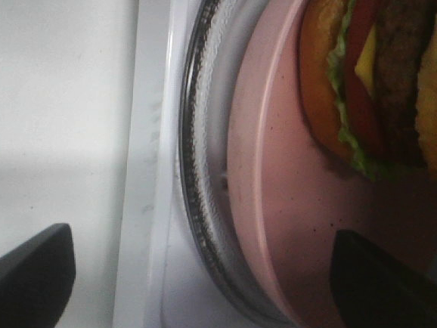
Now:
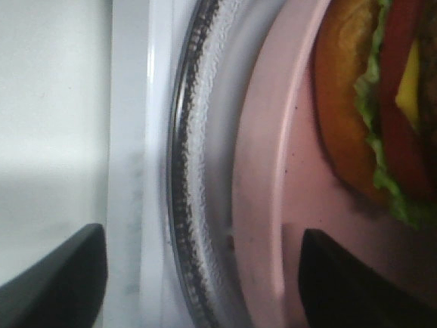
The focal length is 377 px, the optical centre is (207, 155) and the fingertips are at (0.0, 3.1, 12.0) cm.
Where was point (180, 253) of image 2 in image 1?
[186, 181]
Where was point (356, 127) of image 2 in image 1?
[327, 92]
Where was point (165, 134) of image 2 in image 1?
[179, 84]
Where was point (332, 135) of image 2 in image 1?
[309, 100]
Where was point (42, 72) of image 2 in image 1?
[79, 36]
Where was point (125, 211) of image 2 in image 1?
[144, 149]
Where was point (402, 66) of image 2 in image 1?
[362, 43]
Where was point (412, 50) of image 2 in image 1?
[371, 31]
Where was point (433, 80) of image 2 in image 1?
[384, 55]
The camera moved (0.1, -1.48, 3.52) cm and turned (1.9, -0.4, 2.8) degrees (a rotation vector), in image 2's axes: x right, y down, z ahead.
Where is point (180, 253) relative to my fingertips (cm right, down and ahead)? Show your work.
Match in image 1: (186, 181)
Lens distortion: small
Corrected for the turn = (186, 181) rotated by (-1.9, 0.4, -2.8) degrees = (190, 195)
Shift in y = 195 − 253 = -58 px
Pixels from centre = 195 − 155 = 40 px
Depth = (focal length × move down − pixels from centre × move ahead) ÷ shift = (377 × (-1.48) − 40 × 3.52) ÷ (-58) = (-557.96 − 140.8) ÷ (-58) = -698.76 ÷ (-58) = 12.0 cm
Right of the camera = (x − centre x) × depth ÷ focal length = (180 − 207) × 12.0 ÷ 377 = -0.9 cm
Down from the camera = (y − centre y) × depth ÷ focal length = (253 − 155) × 12.0 ÷ 377 = 3.1 cm
From the fingertips = (right, down, depth) − fingertips = (-0.9, 3.1, 12.0) − (0.0, 3.1, 12.0) = (-0.9, 0.0, 0.0) cm
Is that point where the fingertips would close? yes
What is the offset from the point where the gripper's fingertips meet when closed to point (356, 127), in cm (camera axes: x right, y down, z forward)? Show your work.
Match in image 1: (327, 92)
Lens distortion: small
Corrected for the turn = (327, 92) rotated by (-1.9, 0.4, -2.8) degrees = (326, 99)
Shift in x = 326 − 356 = -30 px
Pixels from centre = 326 − 207 = 119 px
Depth = (focal length × move right − pixels from centre × move ahead) ÷ shift = (377 × 0.1 − 119 × 3.52) ÷ (-30) = (37.7 − 418.88) ÷ (-30) = -381.18 ÷ (-30) = 12.7 cm
Right of the camera = (x − centre x) × depth ÷ focal length = (356 − 207) × 12.7 ÷ 377 = 5.0 cm
Down from the camera = (y − centre y) × depth ÷ focal length = (127 − 155) × 12.7 ÷ 377 = -0.9 cm
From the fingertips = (right, down, depth) − fingertips = (5.0, -0.9, 12.7) − (0.0, 3.1, 12.0) = (5.0, -4.0, 0.7) cm
Is that point where the fingertips would close? no
